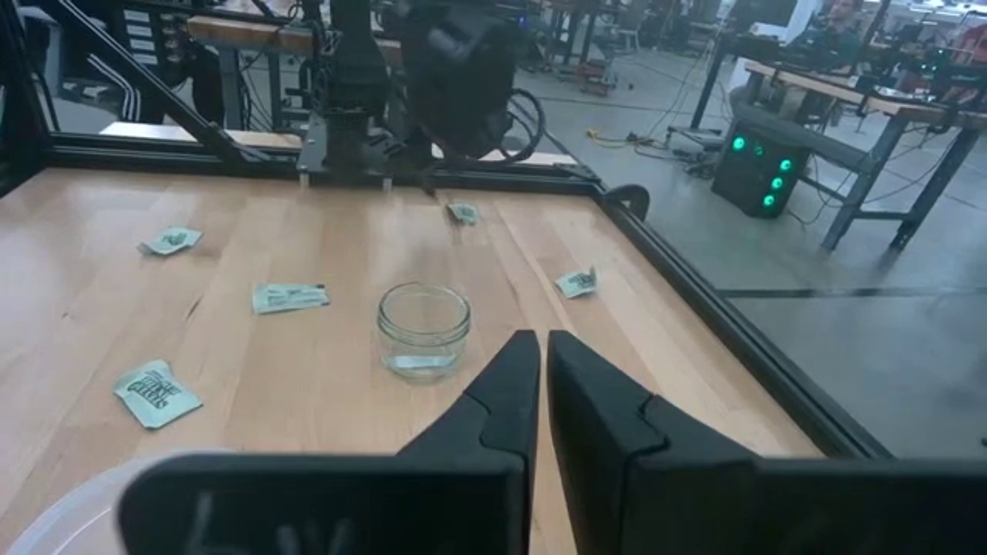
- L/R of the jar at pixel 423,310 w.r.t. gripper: Left.
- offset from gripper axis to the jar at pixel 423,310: 6.6 cm left, then 11.1 cm down.
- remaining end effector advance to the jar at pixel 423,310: 26.9 cm.
